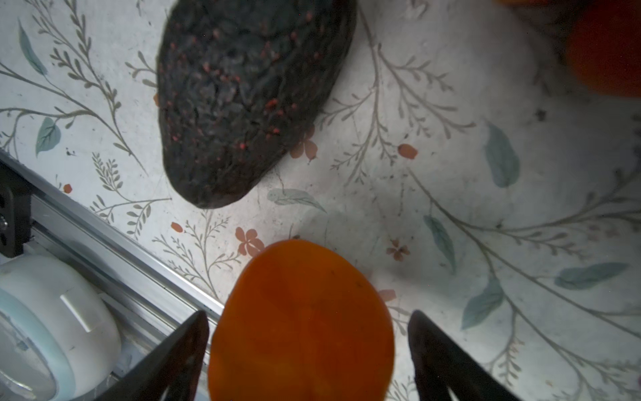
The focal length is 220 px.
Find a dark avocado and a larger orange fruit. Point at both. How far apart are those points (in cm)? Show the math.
Dark avocado: pixel (250, 57), depth ≈ 5.6 cm
Larger orange fruit: pixel (268, 361), depth ≈ 6.6 cm
Difference in the image plane ≈ 7.7 cm
Depth difference = 6.6 - 5.6 = 1.0 cm
Straight-line distance = sqrt(difference in the image plane^2 + depth difference^2) = sqrt(7.7^2 + 1.0^2) = 7.8 cm
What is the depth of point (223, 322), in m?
0.072
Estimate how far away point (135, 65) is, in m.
0.117
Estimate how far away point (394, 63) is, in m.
0.090
